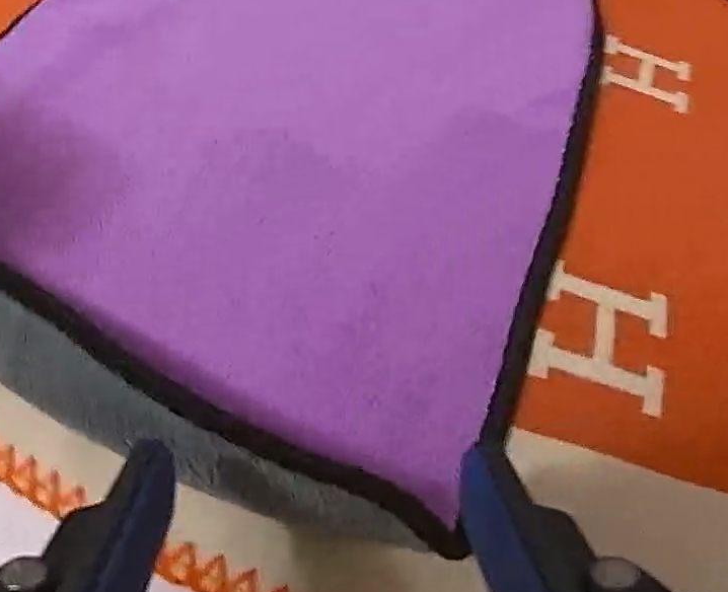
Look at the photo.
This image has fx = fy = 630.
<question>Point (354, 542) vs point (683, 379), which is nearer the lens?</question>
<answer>Point (354, 542)</answer>
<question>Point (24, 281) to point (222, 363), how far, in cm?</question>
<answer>About 7.5 cm</answer>
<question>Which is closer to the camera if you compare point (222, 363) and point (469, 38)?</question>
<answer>Point (222, 363)</answer>
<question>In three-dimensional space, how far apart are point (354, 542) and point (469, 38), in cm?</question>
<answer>About 21.4 cm</answer>
